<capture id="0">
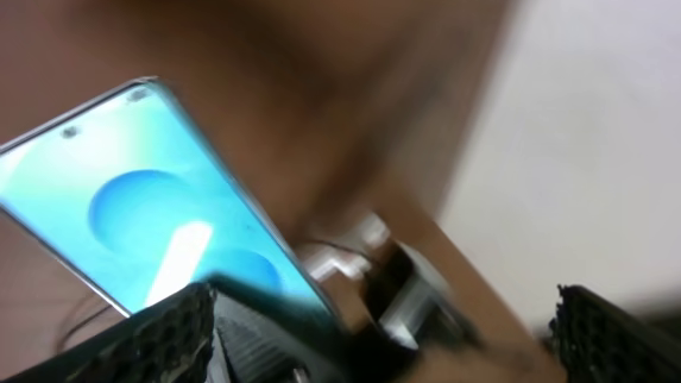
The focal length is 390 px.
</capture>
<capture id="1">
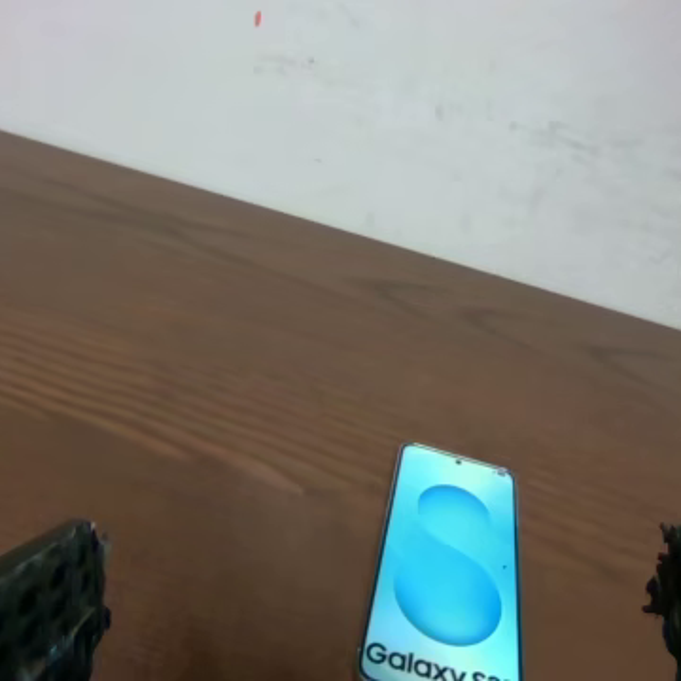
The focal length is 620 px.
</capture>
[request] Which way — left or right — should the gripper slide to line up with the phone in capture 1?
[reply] Right
